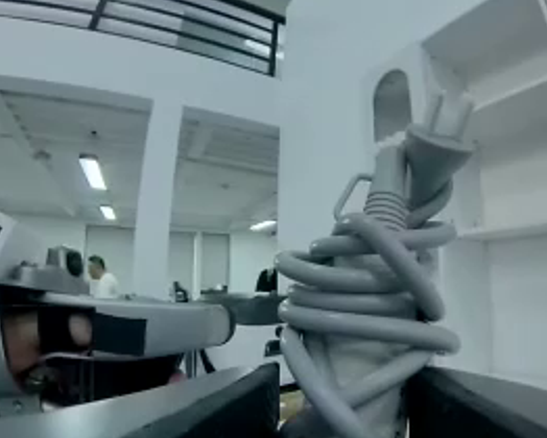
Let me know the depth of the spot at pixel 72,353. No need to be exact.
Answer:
About 6 inches
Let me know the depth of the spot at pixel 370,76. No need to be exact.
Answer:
About 41 inches
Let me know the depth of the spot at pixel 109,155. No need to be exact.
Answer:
About 142 inches
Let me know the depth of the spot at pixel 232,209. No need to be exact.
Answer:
About 174 inches
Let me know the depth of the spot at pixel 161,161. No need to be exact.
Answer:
About 83 inches
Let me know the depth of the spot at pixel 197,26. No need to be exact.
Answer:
About 101 inches
